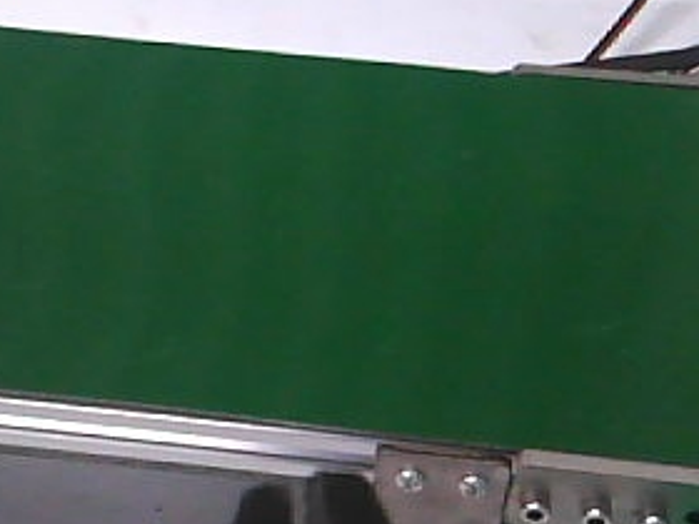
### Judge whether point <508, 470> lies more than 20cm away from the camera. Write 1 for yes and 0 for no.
1

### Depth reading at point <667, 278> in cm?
33cm

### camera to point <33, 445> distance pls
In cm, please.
30cm

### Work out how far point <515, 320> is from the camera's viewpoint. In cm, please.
32cm

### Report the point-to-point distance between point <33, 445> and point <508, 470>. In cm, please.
12cm

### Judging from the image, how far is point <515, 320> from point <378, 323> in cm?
4cm

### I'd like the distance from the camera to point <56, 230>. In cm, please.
33cm

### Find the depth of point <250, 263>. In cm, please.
33cm

